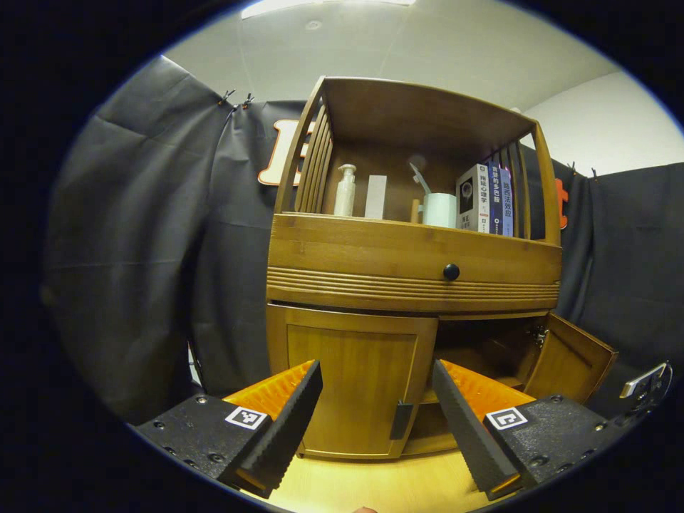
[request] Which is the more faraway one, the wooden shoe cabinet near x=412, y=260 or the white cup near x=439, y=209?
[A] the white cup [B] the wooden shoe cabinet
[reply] A
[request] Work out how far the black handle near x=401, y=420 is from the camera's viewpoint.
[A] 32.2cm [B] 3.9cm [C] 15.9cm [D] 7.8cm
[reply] A
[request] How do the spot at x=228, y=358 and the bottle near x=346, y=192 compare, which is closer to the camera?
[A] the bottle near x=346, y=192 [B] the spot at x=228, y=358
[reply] A
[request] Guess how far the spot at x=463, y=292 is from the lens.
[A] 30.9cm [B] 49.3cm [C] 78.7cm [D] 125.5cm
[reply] A
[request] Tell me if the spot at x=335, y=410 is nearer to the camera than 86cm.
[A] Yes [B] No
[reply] A
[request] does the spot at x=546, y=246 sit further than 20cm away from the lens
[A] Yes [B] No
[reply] A
